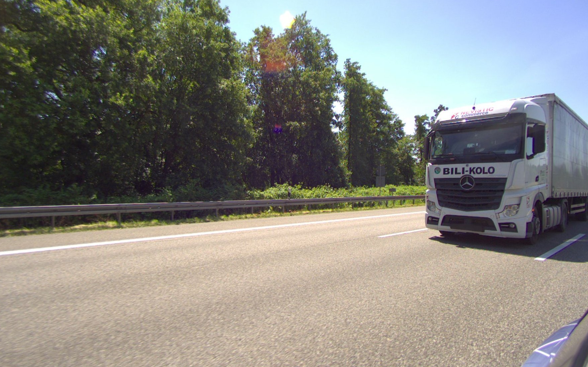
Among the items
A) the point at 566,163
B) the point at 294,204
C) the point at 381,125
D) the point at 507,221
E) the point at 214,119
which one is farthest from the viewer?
the point at 381,125

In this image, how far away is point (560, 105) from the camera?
1012 cm

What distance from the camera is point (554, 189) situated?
10015 millimetres

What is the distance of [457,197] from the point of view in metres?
9.27

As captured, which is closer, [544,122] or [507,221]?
[507,221]

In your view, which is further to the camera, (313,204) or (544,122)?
(313,204)

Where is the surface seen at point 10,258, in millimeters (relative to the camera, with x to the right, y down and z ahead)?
(-5586, 1421, 6269)

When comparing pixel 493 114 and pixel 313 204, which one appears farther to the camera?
pixel 313 204

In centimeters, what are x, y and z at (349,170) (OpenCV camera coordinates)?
(723, -173, 4423)

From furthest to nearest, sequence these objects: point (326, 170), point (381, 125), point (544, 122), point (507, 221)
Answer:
1. point (381, 125)
2. point (326, 170)
3. point (544, 122)
4. point (507, 221)

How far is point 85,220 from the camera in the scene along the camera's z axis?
12.7 meters

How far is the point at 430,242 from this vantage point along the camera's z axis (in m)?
8.55

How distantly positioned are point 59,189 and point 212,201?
678 cm

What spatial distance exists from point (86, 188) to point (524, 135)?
16509 millimetres

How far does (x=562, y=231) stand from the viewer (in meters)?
11.0

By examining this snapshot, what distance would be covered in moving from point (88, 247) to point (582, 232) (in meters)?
14.2

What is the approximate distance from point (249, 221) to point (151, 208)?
3.77 m

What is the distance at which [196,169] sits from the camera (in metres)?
18.3

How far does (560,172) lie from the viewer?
10126 millimetres

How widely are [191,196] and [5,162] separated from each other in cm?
764

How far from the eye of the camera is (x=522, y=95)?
1063 centimetres

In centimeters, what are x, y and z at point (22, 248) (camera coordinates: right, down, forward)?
(-617, 142, 725)

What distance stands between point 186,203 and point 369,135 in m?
46.9
